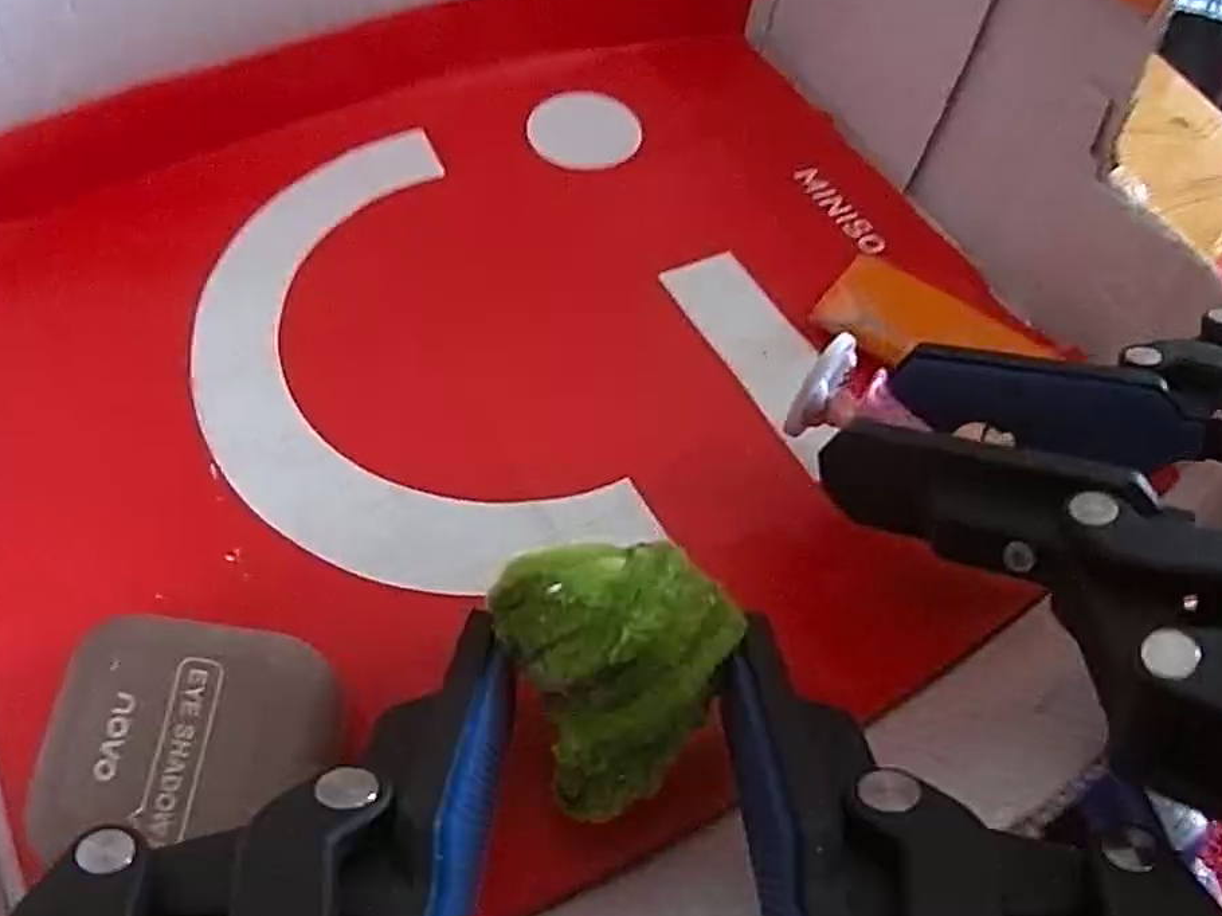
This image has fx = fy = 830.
**At which pixel can you see the grey eye-shadow case, and how far away, in mm?**
(x=173, y=747), 102 mm

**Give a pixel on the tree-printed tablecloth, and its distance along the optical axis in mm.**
Can't see any tree-printed tablecloth

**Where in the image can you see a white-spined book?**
Not in this picture

